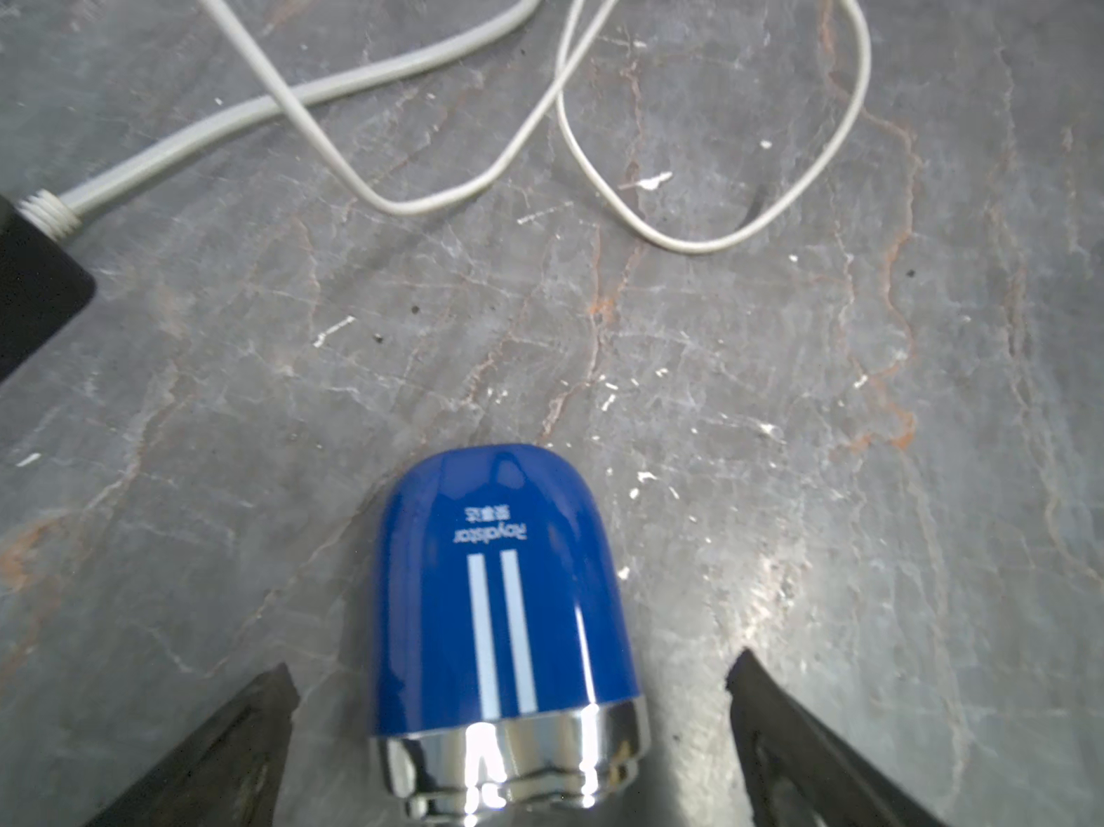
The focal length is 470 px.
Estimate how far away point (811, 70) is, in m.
0.217
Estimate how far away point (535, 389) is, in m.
0.150
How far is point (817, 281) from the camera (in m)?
0.170
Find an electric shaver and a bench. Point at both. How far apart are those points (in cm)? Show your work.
Electric shaver: pixel (504, 619), depth ≈ 9.3 cm
Bench: pixel (859, 436), depth ≈ 14.7 cm
Difference across the image ≈ 11.5 cm
Depth difference = 14.7 - 9.3 = 5.4 cm
Distance = √(difference across the image² + depth difference²) = √(11.5² + 5.4²) = 12.7 cm
